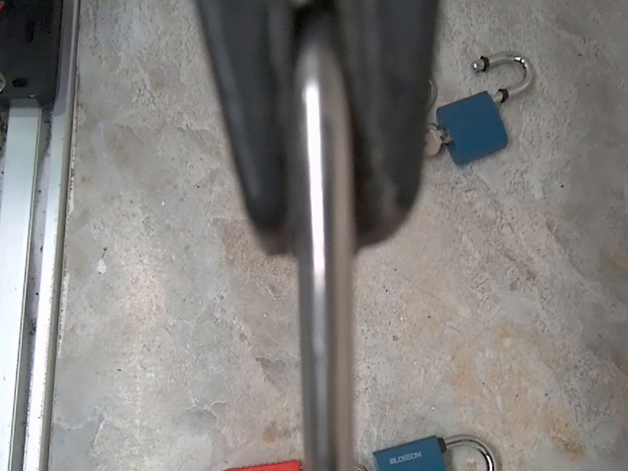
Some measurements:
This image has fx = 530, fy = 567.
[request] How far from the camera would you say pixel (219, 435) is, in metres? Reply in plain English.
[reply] The range from the camera to pixel (219, 435) is 0.309 metres.
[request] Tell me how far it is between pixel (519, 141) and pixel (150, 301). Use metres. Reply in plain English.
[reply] Pixel (519, 141) and pixel (150, 301) sit about 0.262 metres from each other.
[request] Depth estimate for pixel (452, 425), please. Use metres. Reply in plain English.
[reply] The range from the camera to pixel (452, 425) is 0.306 metres.
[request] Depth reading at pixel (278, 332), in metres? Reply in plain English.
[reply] As far as I can tell, pixel (278, 332) is 0.330 metres from the camera.
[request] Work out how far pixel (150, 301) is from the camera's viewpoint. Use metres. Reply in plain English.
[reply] Pixel (150, 301) has a depth from the camera of 0.339 metres.
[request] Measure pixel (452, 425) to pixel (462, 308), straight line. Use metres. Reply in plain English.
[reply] The estimated distance from pixel (462, 308) to pixel (452, 425) is 0.069 metres.
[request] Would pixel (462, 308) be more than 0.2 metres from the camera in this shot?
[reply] yes
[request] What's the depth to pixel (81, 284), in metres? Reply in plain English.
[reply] The camera's distance to pixel (81, 284) comes out to 0.344 metres.
